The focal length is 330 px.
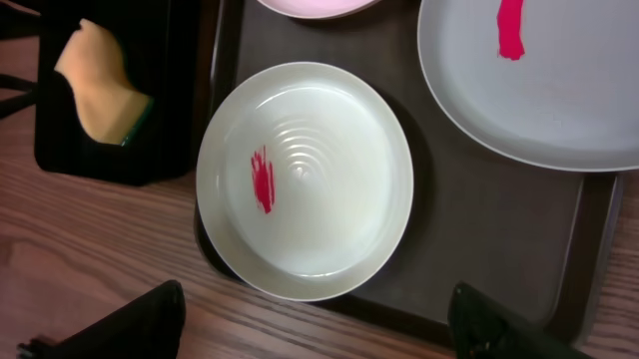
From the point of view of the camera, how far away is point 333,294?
246 mm

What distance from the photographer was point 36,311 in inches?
16.65

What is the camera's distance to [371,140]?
0.248 m

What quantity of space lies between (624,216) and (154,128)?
0.389 meters

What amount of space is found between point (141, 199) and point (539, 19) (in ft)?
1.256

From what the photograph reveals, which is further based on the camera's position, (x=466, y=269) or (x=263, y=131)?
(x=263, y=131)

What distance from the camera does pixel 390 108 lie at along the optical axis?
24.7cm

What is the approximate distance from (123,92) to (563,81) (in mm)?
358

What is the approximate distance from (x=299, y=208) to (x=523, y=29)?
0.668 ft

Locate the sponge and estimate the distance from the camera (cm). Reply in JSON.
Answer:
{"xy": [100, 85], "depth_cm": 31.8}

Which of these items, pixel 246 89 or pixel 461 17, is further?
pixel 246 89

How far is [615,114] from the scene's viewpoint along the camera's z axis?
19.0 centimetres

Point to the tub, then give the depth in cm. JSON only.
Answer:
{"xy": [119, 150], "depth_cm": 35.7}

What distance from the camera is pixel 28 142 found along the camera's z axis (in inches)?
16.82

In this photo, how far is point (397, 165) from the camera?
240 millimetres

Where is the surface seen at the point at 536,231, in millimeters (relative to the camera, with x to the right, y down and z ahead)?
(144, 35, 211)

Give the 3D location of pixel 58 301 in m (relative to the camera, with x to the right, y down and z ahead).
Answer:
(-0.327, 0.156, 0.406)

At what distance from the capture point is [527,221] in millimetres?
212
